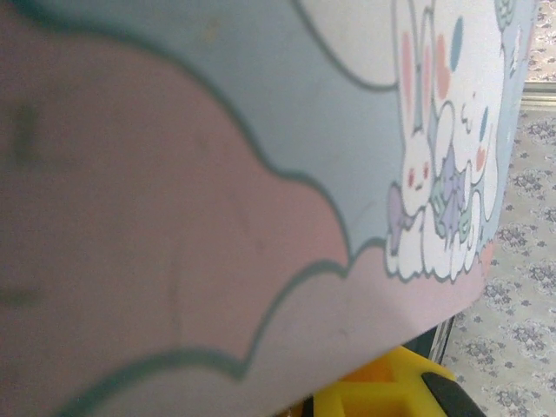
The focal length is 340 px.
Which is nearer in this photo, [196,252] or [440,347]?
[196,252]

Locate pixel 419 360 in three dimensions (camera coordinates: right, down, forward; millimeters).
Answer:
(27, 30, 67)

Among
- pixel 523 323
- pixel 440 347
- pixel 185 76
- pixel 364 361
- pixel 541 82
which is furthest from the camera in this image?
pixel 541 82

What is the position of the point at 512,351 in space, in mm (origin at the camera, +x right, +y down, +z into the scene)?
(416, 257, 608)

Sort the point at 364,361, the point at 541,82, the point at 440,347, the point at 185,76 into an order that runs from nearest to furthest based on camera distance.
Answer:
1. the point at 185,76
2. the point at 364,361
3. the point at 440,347
4. the point at 541,82

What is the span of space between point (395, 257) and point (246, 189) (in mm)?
38

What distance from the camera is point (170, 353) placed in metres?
0.042

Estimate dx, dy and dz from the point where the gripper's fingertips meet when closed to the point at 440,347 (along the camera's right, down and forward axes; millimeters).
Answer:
(260, 193, 464)

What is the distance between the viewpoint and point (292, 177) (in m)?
0.051

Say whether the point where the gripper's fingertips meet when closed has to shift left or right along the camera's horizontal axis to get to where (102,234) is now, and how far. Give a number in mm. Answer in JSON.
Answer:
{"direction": "left", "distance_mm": 21}

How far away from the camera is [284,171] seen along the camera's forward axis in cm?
5.1

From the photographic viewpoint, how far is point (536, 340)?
59.7 cm

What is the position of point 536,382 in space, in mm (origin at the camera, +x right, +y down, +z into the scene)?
(437, 299, 580)

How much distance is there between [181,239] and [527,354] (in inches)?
29.80

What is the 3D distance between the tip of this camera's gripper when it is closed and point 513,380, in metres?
0.700

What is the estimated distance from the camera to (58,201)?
35mm

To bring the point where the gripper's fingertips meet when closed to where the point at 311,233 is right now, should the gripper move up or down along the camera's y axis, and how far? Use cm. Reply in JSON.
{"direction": "up", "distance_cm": 3.1}

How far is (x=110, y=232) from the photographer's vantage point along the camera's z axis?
1.48 inches

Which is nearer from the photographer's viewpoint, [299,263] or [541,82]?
[299,263]

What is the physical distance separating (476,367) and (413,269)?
703 millimetres

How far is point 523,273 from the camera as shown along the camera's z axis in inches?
25.04

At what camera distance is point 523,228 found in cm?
65.8

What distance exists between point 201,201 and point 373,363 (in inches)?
1.88

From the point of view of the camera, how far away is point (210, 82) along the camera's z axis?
0.138 ft

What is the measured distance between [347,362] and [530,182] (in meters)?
0.788

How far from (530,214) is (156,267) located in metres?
0.795
